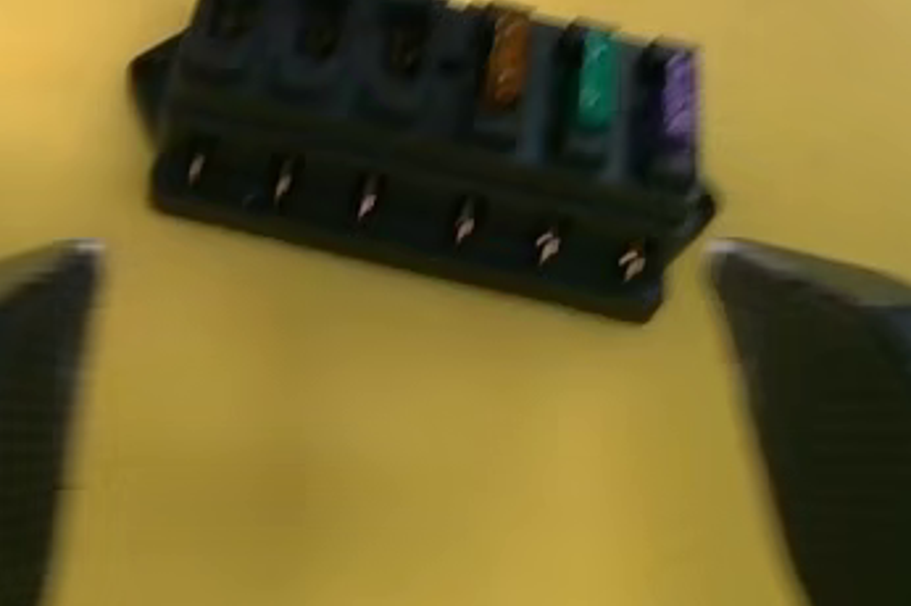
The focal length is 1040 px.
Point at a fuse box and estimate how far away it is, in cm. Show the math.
Position in the image: (427, 133)
Endpoints: (395, 268), (455, 3)
Apparent size = sqrt((455 - 395)^2 + (268 - 3)^2) = 272 px
Real size: about 4.7 cm
Depth = focal length * real size / apparent size = 1040 * 4.7 / 272 = 18.0 cm
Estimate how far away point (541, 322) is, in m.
0.185
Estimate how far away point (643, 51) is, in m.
0.178
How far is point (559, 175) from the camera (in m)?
0.167
